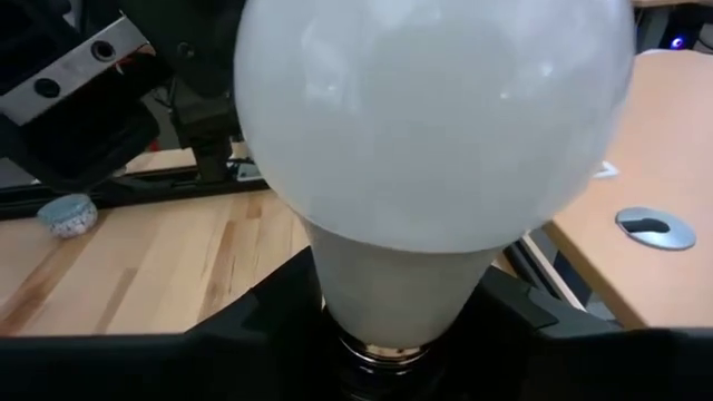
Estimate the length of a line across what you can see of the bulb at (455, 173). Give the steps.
True size: about 4.9 cm
Endpoints: (263, 173), (591, 173)
Size in the image = 591 - 263 = 328 px
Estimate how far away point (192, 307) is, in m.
0.371
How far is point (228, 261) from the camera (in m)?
0.427
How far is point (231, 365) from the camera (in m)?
0.042
